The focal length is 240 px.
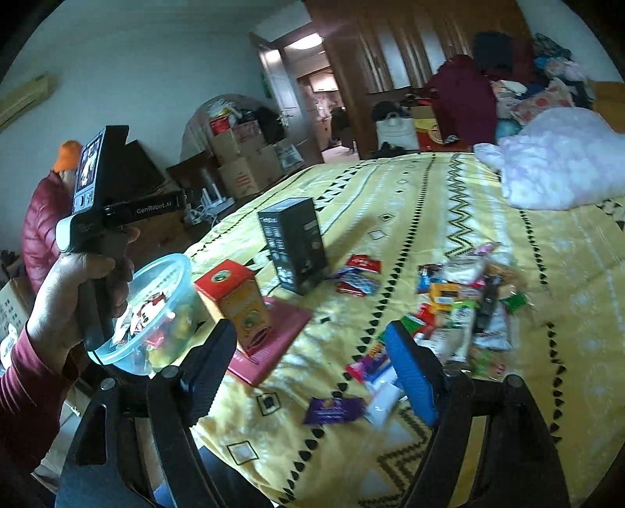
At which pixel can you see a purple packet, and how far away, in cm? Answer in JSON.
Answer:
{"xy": [335, 408], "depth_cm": 27.6}

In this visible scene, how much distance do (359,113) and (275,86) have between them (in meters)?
0.987

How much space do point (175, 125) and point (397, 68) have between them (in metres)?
1.972

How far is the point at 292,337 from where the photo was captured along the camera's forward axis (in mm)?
414

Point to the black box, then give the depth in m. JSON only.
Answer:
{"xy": [293, 246], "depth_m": 0.467}

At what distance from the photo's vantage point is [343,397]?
0.292 metres

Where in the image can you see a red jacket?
(39, 226)

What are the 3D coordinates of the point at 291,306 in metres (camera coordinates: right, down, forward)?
(-0.042, 0.094, 0.476)

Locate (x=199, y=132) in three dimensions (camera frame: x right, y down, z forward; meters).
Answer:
(-1.009, -1.141, 1.748)

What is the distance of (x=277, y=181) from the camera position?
1996mm

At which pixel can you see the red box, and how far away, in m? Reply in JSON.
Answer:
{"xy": [237, 297], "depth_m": 0.333}

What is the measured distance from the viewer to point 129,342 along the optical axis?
1.002 ft

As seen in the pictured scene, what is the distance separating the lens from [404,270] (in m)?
0.481

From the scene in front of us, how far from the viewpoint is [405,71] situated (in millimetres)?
1448

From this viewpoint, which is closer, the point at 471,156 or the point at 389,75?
the point at 471,156

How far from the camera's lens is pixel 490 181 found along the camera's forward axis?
68.5cm

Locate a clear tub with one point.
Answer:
(156, 313)

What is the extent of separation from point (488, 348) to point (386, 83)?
218.6 centimetres

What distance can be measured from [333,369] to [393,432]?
14.1 cm

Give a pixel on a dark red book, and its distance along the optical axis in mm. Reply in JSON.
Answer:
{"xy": [273, 340], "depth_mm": 408}

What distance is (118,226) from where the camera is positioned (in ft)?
0.509

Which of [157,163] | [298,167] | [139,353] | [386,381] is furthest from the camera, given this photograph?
[298,167]

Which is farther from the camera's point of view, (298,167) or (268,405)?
(298,167)
